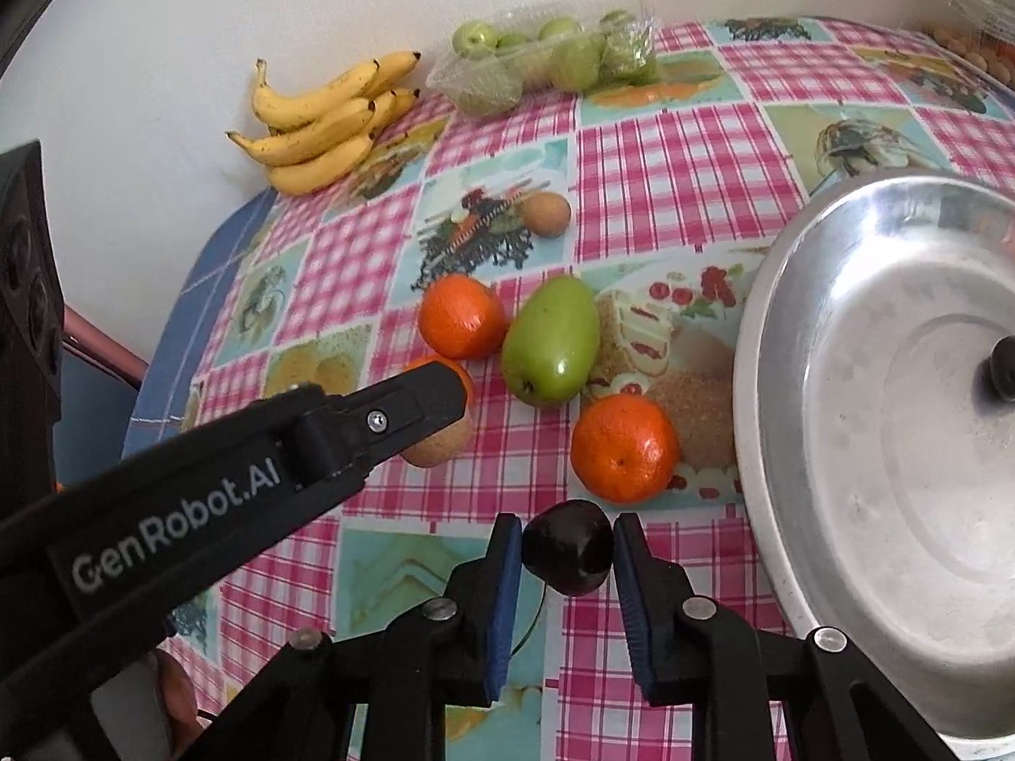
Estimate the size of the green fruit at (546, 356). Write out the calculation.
Physical size ≈ 5.4 cm
Edges: (524, 402), (583, 283)
Size in pixels = √((583 − 524)² + (402 − 283)²) = 133 px
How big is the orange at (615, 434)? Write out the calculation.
Physical size ≈ 3.7 cm
Edges: (597, 400), (650, 497)
Size in pixels = √((650 − 597)² + (497 − 400)²) = 111 px
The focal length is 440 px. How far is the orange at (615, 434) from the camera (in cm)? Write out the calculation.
Depth = focal length × physical size / size in pixels = 440 × 3.7 / 111 = 14.7 cm
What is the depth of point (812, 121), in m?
0.195
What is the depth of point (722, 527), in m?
0.145
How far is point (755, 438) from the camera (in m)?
0.120
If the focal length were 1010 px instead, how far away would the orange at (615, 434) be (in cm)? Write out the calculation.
Depth = focal length × physical size / size in pixels = 1010 × 3.7 / 111 = 33.7 cm
